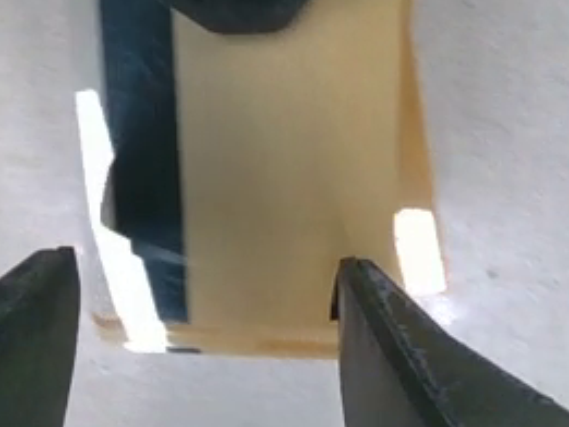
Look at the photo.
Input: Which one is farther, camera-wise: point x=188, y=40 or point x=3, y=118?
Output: point x=3, y=118
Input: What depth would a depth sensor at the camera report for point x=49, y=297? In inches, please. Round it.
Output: 5
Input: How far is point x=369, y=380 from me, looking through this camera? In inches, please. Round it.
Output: 4
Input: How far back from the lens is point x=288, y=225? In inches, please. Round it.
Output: 6
